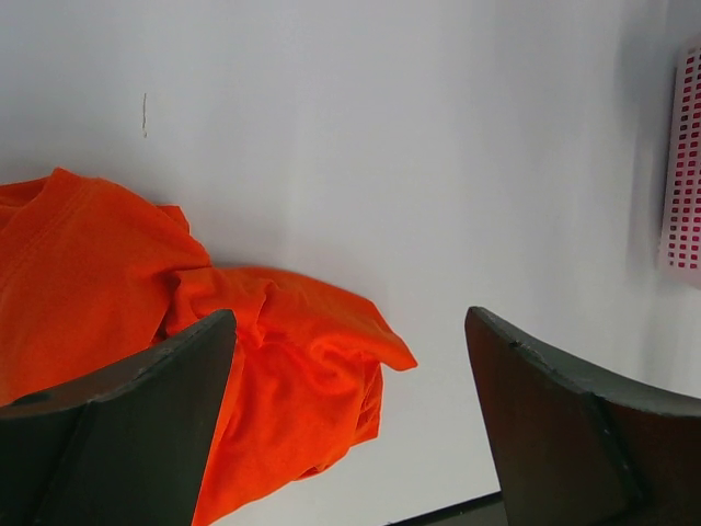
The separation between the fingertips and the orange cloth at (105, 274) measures 4.9 in.
